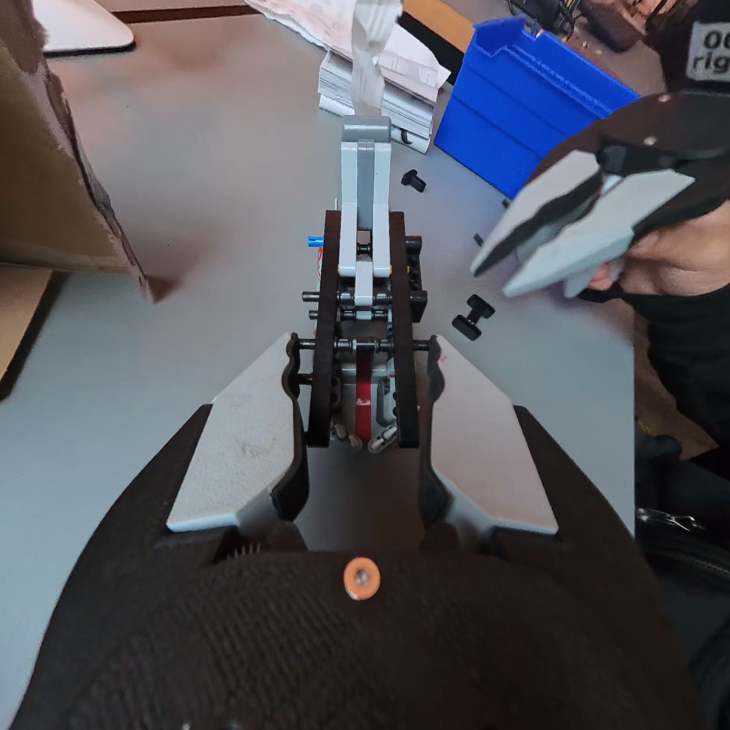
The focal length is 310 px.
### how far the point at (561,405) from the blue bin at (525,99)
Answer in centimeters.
I'd say 30.1 centimeters.

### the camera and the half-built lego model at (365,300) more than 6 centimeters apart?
yes

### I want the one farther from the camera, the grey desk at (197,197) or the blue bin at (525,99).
It would be the blue bin.

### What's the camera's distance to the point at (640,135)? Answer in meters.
Around 0.175 meters.

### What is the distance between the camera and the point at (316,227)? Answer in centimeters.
Estimated at 24.4 centimeters.

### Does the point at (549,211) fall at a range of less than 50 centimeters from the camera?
yes

